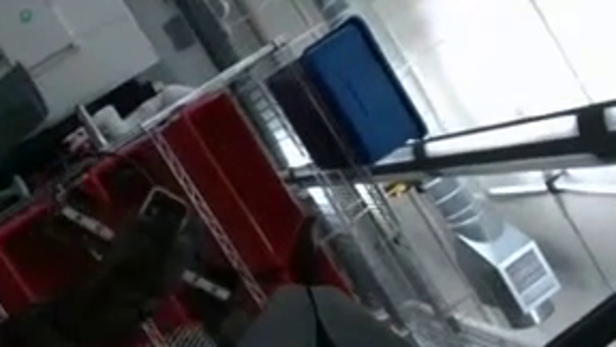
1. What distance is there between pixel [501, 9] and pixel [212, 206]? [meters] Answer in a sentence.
As the crow flies, pixel [501, 9] to pixel [212, 206] is 2.1 meters.
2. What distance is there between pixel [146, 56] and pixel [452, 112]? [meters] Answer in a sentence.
As the crow flies, pixel [146, 56] to pixel [452, 112] is 2.3 meters.
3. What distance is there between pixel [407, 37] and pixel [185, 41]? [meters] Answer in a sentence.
As the crow flies, pixel [407, 37] to pixel [185, 41] is 1.8 meters.
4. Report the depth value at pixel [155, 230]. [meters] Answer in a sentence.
Pixel [155, 230] has a depth from the camera of 0.6 meters.
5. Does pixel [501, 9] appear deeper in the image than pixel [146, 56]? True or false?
False
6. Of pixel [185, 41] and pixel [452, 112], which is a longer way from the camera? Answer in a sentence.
Of the two, pixel [185, 41] and pixel [452, 112], the farther is pixel [185, 41].
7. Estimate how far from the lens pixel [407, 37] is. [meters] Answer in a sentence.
The picture puts pixel [407, 37] at a depth of 4.4 meters.
